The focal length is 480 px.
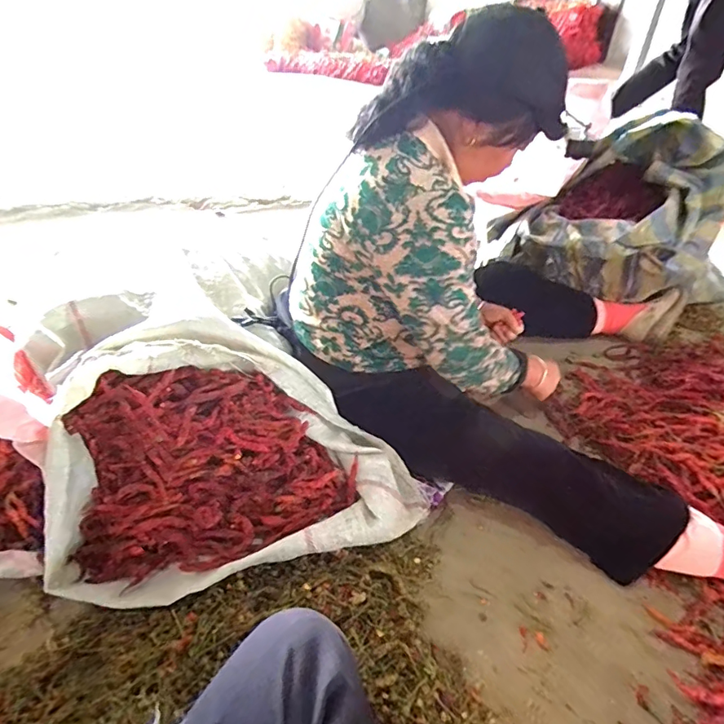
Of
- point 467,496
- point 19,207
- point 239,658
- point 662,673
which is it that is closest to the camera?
point 239,658

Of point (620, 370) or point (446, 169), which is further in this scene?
point (620, 370)

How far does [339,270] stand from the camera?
82.3 cm

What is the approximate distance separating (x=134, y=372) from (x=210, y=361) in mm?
121

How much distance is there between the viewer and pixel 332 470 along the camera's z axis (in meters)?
0.832

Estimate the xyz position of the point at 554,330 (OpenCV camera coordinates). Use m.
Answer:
(0.503, -0.082, 1.257)

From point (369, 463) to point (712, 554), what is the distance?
1.737 ft

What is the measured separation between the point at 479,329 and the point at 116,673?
0.707 m

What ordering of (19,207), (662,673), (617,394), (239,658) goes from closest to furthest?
(239,658)
(662,673)
(617,394)
(19,207)

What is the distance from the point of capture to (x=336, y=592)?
69.0cm

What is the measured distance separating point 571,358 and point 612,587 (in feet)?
1.877

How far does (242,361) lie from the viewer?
856 millimetres

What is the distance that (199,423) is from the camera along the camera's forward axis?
0.777m

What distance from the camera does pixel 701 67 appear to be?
1757 millimetres

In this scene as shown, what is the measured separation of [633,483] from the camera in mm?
782

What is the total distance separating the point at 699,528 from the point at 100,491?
0.913 m

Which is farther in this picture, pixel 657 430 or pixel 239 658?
pixel 657 430

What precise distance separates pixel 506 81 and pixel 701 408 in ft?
2.372

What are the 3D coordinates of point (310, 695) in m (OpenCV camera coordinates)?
(-0.051, 0.328, 0.475)

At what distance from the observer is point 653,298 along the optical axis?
1.262 meters

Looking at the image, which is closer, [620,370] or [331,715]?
[331,715]

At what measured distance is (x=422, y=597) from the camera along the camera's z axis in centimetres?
72.0

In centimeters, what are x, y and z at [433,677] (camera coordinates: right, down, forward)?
(9.2, 40.8, 62.2)
